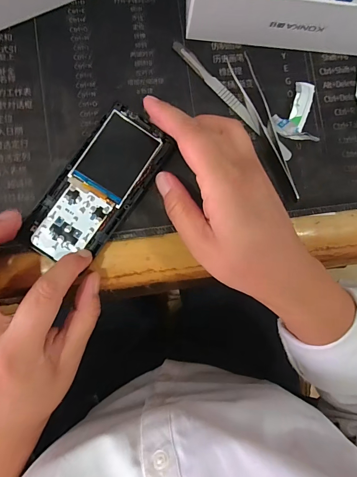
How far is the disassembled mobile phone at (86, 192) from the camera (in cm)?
24.2
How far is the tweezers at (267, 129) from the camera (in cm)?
26.7
